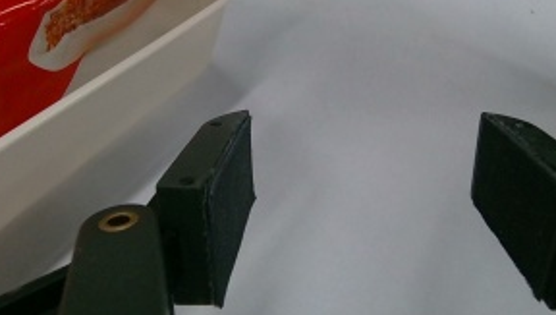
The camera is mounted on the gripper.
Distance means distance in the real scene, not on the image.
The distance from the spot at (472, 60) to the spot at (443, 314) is 16.6 centimeters.
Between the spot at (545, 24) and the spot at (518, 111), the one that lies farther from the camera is the spot at (545, 24).
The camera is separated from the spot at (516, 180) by 8.3 centimeters.
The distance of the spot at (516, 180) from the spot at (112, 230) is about 7.8 centimeters.
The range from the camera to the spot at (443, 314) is 17.2 centimeters.
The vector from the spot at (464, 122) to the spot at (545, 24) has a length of 15.1 centimeters.
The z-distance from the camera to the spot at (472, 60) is 25.9 centimeters.
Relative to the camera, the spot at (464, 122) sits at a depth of 23.0 centimeters.
